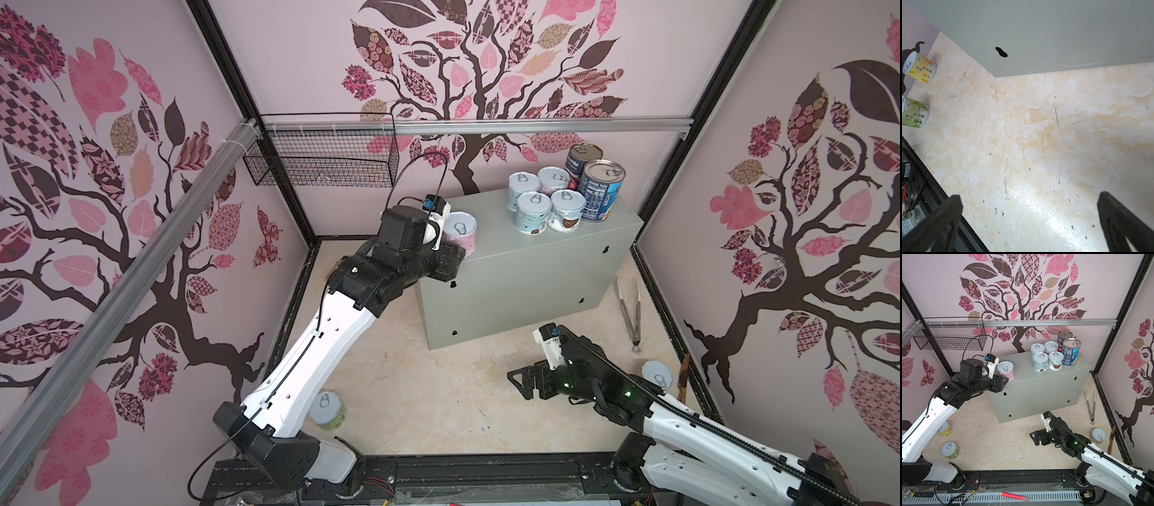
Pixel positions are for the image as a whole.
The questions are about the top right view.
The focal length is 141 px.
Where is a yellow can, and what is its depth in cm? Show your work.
Pixel: (919, 68)
Opposite edges: (914, 78), (925, 57)
Span in the image = √((925 - 914)² + (78 - 57)²) = 24 px
Actual span ≈ 7.1 cm
Distance from the camera = focal length × actual span / span in the image = 141 × 7.1 / 24 = 41.7 cm
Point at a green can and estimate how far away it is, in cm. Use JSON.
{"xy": [909, 113], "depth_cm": 38.4}
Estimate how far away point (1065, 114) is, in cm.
22.4
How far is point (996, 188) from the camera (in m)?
0.248
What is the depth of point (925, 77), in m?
0.462
